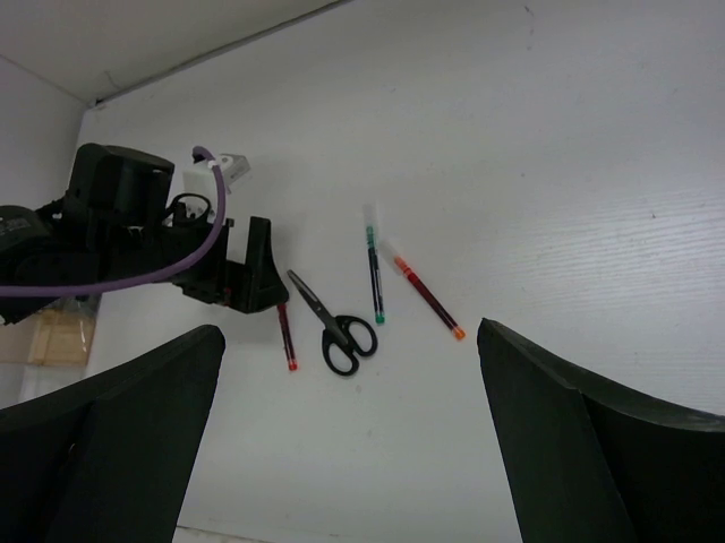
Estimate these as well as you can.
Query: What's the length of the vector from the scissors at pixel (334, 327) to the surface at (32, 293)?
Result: Around 0.275 m.
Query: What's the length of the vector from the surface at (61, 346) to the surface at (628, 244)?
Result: Around 0.724 m.
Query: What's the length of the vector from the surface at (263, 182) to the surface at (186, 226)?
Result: Around 0.186 m.
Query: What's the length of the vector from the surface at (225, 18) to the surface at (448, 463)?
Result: Around 0.713 m.
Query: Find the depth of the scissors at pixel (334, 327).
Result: 0.494 m, roughly.
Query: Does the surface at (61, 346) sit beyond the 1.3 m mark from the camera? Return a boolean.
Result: False
